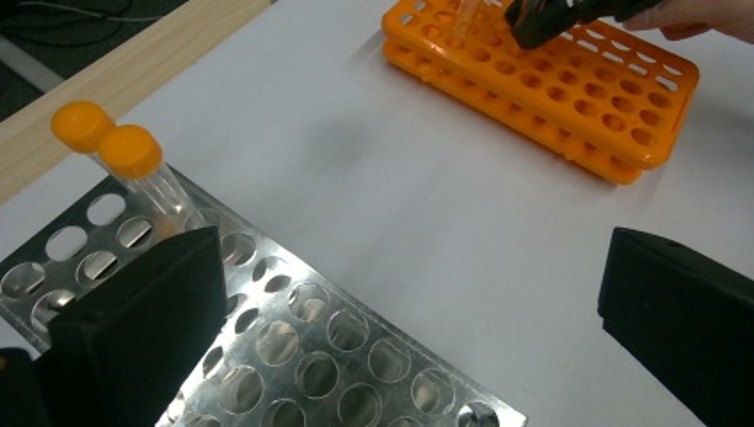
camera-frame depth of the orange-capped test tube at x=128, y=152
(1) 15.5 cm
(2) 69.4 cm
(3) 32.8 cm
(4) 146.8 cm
(1) 15.5 cm
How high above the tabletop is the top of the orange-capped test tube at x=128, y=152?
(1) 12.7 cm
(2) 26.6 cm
(1) 12.7 cm
